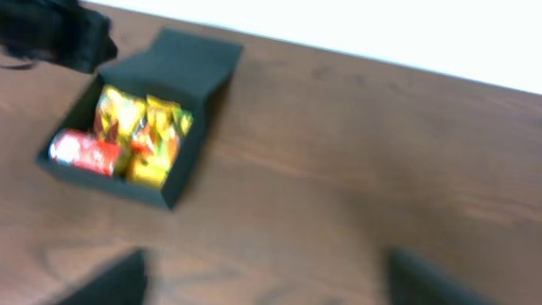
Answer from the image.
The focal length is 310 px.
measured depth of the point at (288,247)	47.4 centimetres.
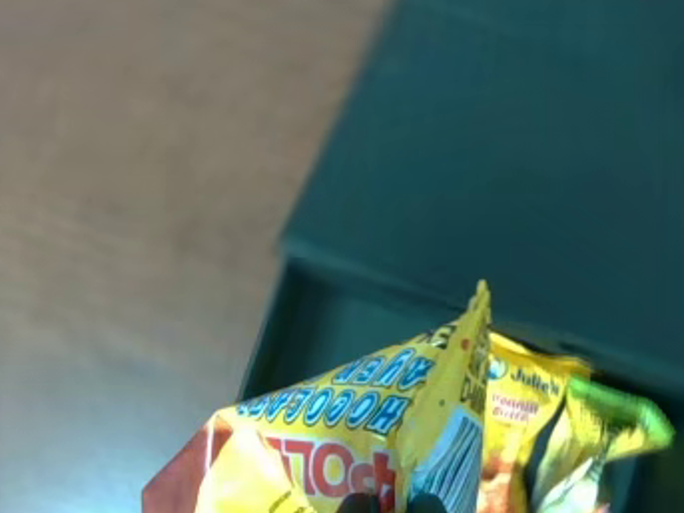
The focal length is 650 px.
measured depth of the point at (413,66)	32.8 centimetres.
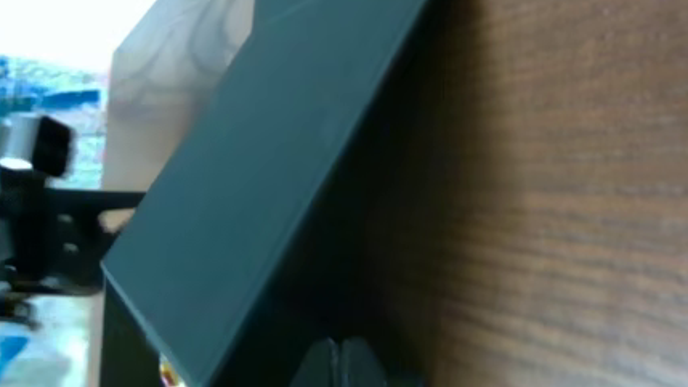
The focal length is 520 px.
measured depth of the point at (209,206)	21.4 centimetres.
